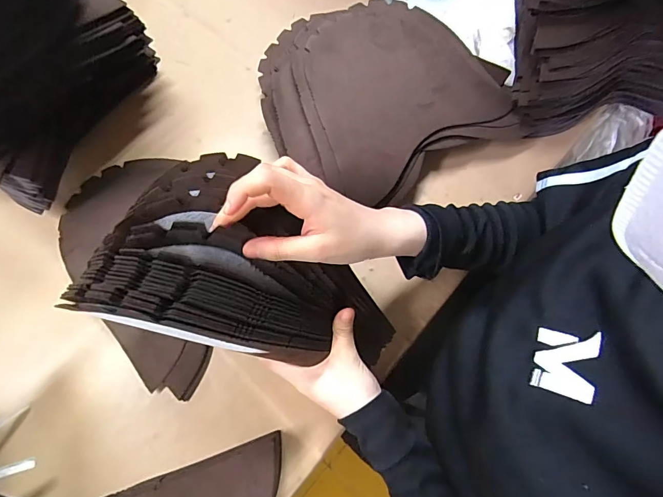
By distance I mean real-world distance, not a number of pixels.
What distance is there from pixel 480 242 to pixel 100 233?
1.407ft

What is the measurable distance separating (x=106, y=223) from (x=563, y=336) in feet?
1.59

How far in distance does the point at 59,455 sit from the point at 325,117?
1.505 ft

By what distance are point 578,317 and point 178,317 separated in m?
0.27

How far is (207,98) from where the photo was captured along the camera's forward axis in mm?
560

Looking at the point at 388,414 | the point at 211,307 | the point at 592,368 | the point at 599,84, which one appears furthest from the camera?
the point at 599,84

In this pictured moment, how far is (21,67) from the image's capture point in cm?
39.5

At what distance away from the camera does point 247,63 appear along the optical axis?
1.893 feet

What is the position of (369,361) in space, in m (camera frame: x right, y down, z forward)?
(0.039, 0.114, 0.412)

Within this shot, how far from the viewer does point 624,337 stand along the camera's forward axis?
23.7 cm

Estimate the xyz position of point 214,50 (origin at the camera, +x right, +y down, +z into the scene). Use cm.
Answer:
(-17.1, -29.0, 58.4)

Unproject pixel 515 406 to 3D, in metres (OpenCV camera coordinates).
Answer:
(0.120, 0.103, 0.266)

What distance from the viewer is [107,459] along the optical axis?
41.6 centimetres

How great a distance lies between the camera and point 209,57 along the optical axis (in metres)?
0.58

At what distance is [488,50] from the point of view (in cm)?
58.8

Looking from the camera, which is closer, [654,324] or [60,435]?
[654,324]

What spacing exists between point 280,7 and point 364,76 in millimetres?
228

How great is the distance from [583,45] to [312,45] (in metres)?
0.31

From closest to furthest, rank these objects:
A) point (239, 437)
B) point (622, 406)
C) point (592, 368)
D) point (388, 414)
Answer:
point (622, 406) → point (592, 368) → point (388, 414) → point (239, 437)

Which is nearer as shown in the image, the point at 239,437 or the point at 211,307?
the point at 211,307

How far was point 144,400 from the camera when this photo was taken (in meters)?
0.44

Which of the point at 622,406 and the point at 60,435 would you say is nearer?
the point at 622,406

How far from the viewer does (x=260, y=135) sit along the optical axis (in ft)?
1.76
